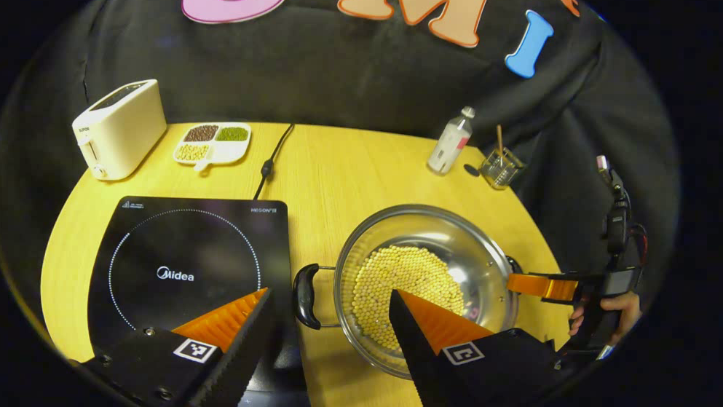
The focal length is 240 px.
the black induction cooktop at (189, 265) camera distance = 185 mm.
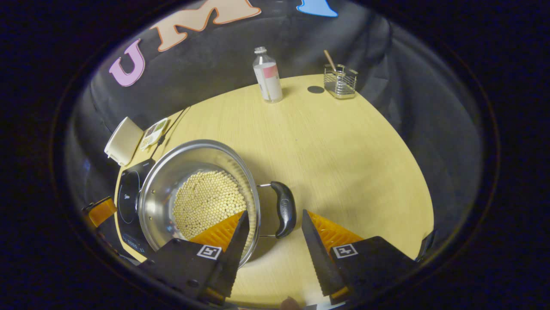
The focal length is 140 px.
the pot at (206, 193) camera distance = 252 mm.
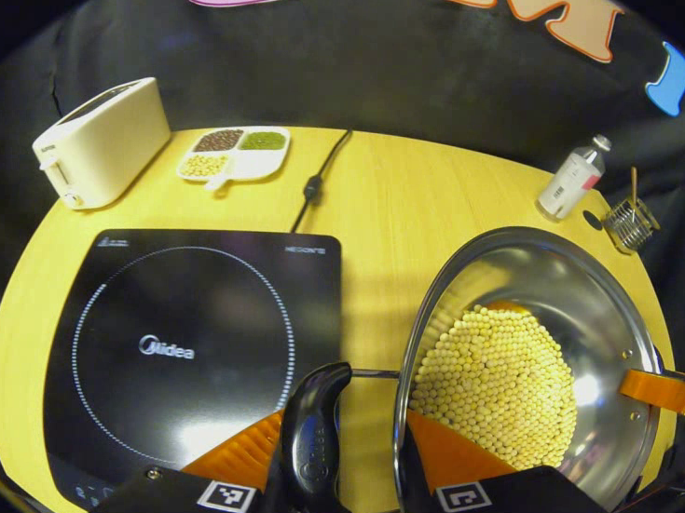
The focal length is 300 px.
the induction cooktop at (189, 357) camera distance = 178 mm.
